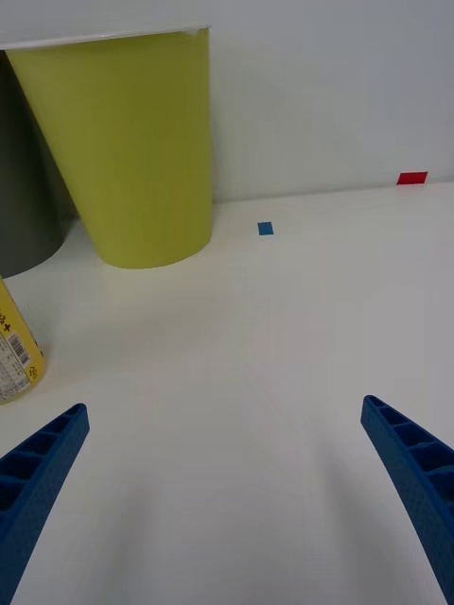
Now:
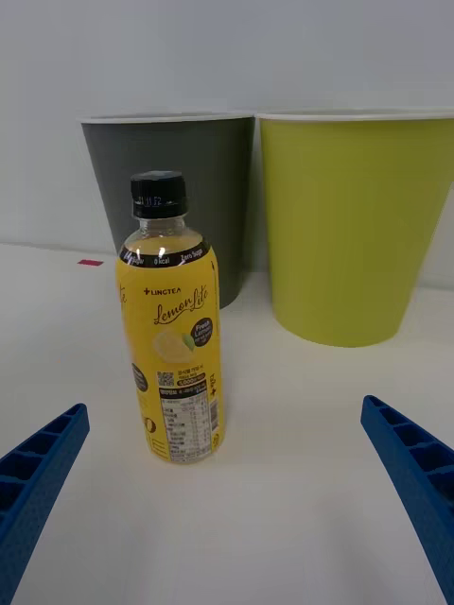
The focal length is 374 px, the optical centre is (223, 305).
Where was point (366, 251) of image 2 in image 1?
[146, 171]
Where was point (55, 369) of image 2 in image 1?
out of view
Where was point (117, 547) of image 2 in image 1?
out of view
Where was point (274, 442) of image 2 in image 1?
[94, 360]
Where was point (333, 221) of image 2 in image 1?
[105, 147]
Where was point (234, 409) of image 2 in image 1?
[57, 344]
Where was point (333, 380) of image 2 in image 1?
[150, 296]
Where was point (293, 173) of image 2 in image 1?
[52, 105]
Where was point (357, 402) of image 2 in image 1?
[169, 308]
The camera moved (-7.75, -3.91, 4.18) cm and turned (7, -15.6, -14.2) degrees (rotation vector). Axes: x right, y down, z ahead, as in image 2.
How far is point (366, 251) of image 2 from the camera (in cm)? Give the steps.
Match in image 1: (146, 171)
Lens distortion: small
With the camera's turn undone = (146, 171) rotated by (-7, 15.6, 14.2) degrees = (277, 220)
Shift in x = 277 - 366 = -89 px
Pixels from centre = 277 - 223 = 54 px
Depth = (focal length · move right - pixels from centre · move ahead) / shift = (374 · (-7.75) - 54 · 4.18) / (-89) = (-2898.5 - 225.72) / (-89) = -3124.22 / (-89) = 35.1 cm
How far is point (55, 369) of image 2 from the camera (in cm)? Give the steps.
Match in image 1: out of view, so can't triangulate
Depth ≈ 38.8 cm
